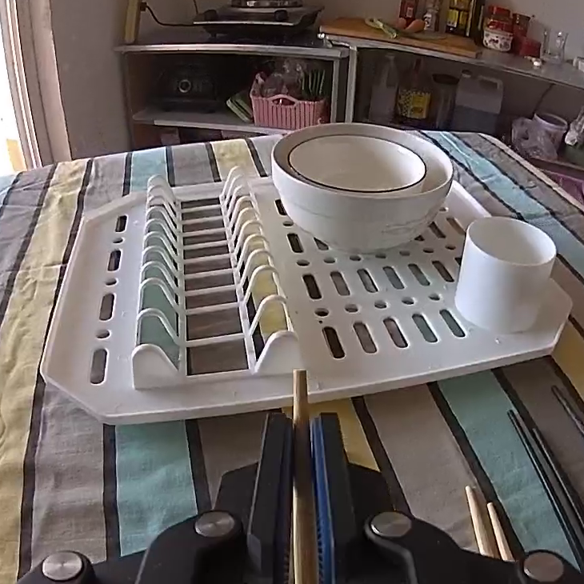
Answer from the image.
How far does the white dish rack lie from the point of view of this shot? Reply in plain English. 0.371m, roughly.
How far does the large white bowl lie from the point of view of this shot? Reply in plain English. 0.364m, roughly.
How far does the white cup lie from the point of view of this shot? Reply in plain English. 0.315m, roughly.
How much is the width of the large white bowl? Reply in plain English. About 0.138m across.
Judging from the image, how far is the white cup at <513, 284> from the white dish rack at <193, 298>? Reply in plain English. Around 0.235m, point to point.
